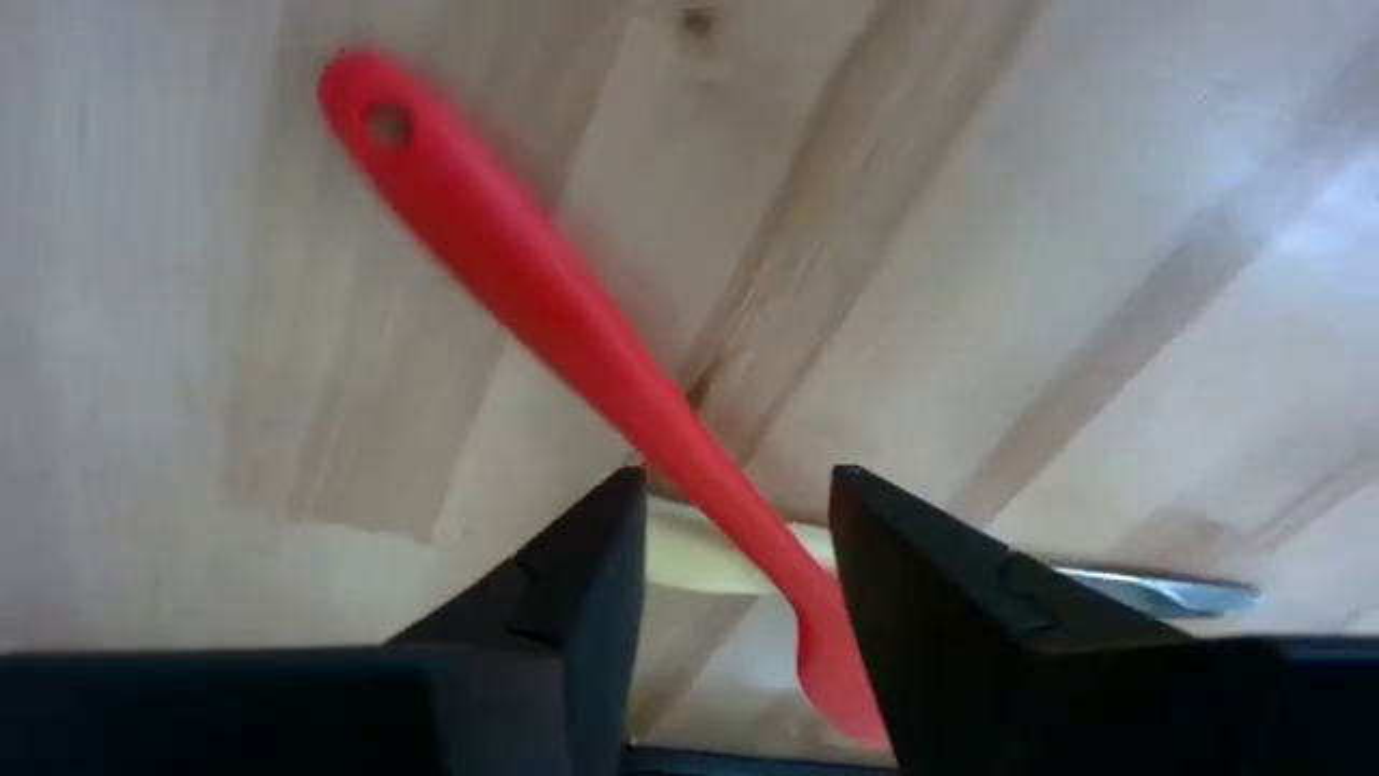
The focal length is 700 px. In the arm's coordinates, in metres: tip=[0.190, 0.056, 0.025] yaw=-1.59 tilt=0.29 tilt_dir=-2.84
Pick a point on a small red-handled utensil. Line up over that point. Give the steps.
Small red-handled utensil: pixel (470, 214)
Where the gripper would land: (721, 363)
Error right in the image ≈ -0.041 m
Error up in the image ≈ 0.037 m
Image right, in the arm's axes = (cos(yaw), sin(yaw)) = (cos(-1.59), sin(-1.59)) = (-0.019, -1.000)
Image up, in the arm's axes = (-sin(yaw), cos(yaw)) = (1.000, -0.019)
Move = error right · image right + error up · image up = -0.041 · (-0.019, -1.000) + 0.037 · (1.000, -0.019) = (0.038, 0.040) m
New position = tip + move = (0.190, 0.056) + (0.038, 0.040) = (0.228, 0.096) m
Distance to move = √(0.038² + 0.040²) = 0.055 m
Lined up to begin with (within 0.02 m)? 0.055 ≥ 0.02, so no
